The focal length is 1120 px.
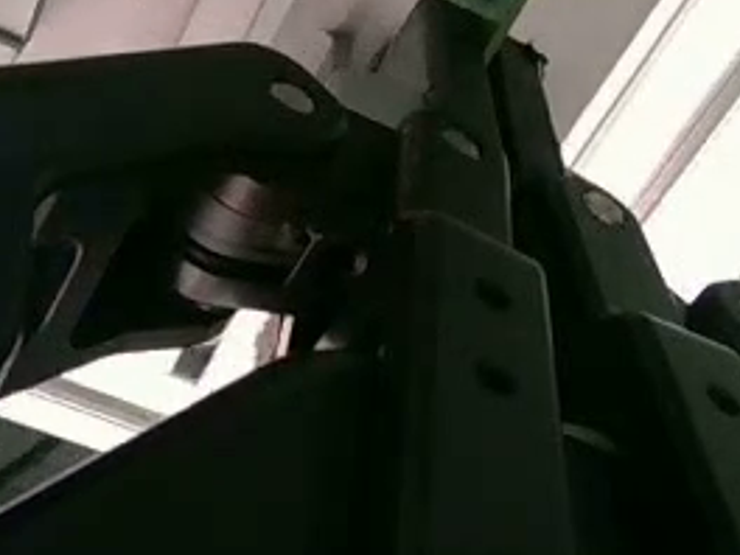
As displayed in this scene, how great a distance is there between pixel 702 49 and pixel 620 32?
2.4 cm

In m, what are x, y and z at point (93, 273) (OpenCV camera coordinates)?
(-0.025, -0.001, 0.103)

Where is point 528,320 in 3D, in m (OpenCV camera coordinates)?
(0.013, 0.003, 0.094)

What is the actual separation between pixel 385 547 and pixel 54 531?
0.020m

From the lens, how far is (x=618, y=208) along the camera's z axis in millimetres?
132

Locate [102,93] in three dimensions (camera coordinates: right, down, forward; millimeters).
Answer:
(-24, -17, 101)

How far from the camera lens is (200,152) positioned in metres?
0.102

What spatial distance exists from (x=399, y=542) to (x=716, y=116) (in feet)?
0.709

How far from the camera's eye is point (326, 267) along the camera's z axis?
0.118 m

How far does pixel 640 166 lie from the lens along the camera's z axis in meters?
0.271

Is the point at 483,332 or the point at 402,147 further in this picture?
the point at 402,147

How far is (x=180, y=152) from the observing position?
0.100 m

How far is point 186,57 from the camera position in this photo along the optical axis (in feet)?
0.367

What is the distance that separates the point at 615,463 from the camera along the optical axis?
0.096m

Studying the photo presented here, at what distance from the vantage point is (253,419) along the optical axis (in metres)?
0.082

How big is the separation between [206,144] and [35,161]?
1.8 centimetres

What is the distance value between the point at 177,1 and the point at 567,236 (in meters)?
0.142

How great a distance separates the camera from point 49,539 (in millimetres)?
67

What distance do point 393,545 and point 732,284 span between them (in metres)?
0.071
